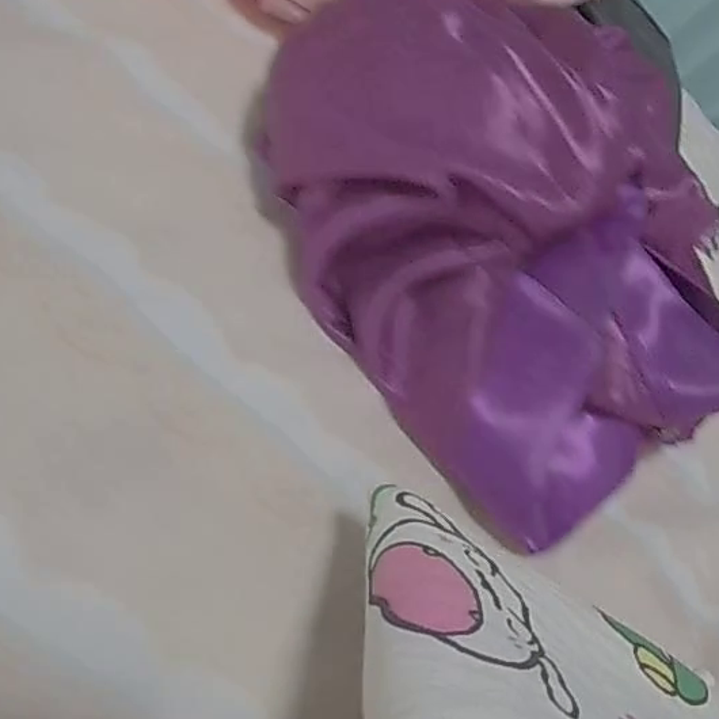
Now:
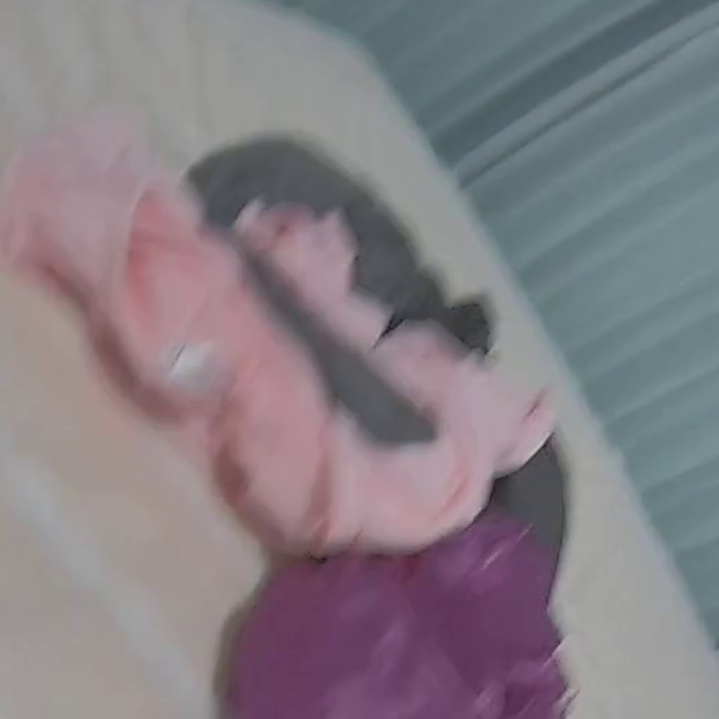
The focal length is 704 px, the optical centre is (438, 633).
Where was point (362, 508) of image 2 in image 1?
out of view
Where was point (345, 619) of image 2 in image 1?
[399, 12]
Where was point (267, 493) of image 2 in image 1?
out of view
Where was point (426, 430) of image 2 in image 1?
out of view
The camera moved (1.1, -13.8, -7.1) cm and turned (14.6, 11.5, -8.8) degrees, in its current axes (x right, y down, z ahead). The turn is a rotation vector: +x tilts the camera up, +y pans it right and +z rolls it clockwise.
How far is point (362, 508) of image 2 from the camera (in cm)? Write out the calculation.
Match in image 1: out of view, so can't triangulate
Depth by eye ~ 30.2 cm
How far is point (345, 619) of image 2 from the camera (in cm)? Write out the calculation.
Match in image 1: (399, 12)
Lens distortion: too large to triangulate
Depth by eye ~ 27.7 cm
